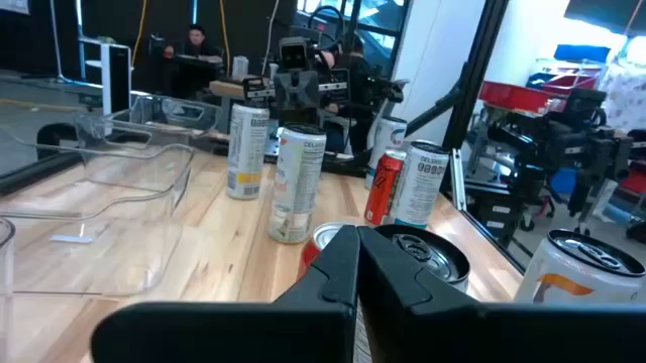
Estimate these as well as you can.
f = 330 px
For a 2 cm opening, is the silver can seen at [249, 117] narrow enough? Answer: No.
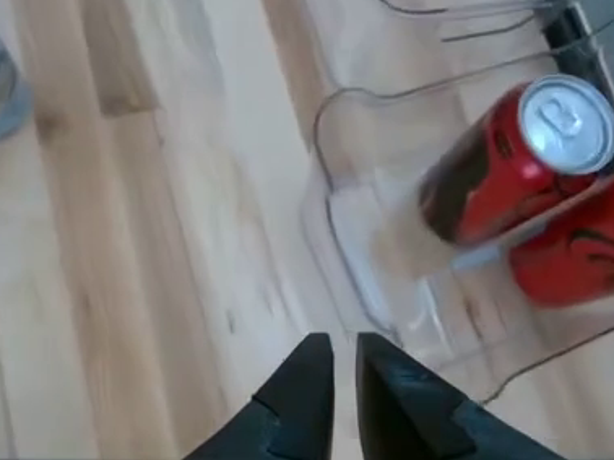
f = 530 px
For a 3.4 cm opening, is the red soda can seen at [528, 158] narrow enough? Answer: No.
